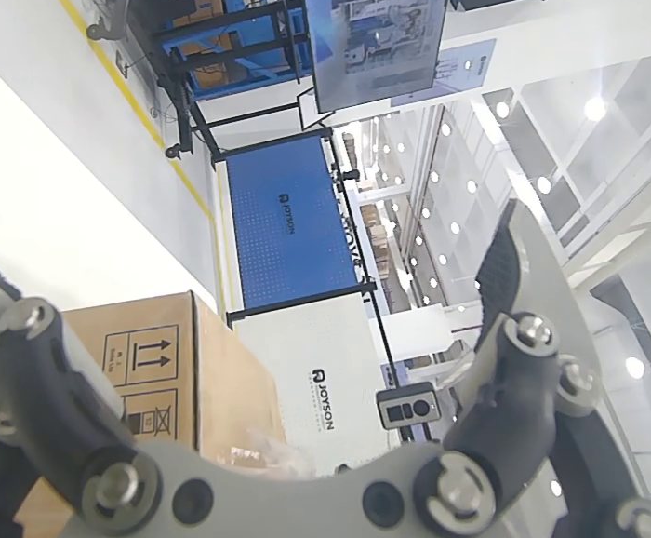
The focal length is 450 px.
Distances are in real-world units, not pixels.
What's the as-the-crow-flies distance from the point at [187, 179] to the point at [254, 84]?
=> 0.90 metres
Of the point at [433, 164] and the point at [309, 223], which is a longer way from the camera?
=> The point at [433, 164]
Looking at this photo, is the point at [254, 84] farther from the camera than the point at [511, 479]?
=> Yes
Give me the depth of the point at [187, 179].
=> 3.09 metres
In three-dimensional space, how far apart are the point at [388, 154] and the point at [261, 304]?
=> 3.00 metres
